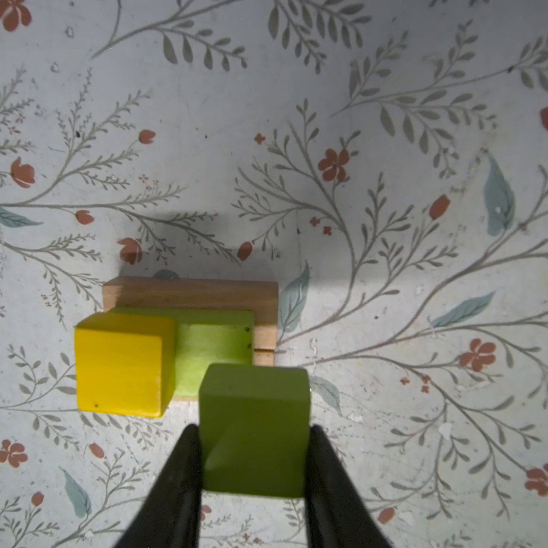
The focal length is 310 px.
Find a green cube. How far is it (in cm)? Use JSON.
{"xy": [254, 402], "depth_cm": 8.0}
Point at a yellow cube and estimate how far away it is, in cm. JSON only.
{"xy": [126, 347], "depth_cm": 10.2}
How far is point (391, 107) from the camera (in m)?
0.124
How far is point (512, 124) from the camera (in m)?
0.123
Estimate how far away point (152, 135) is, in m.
0.130
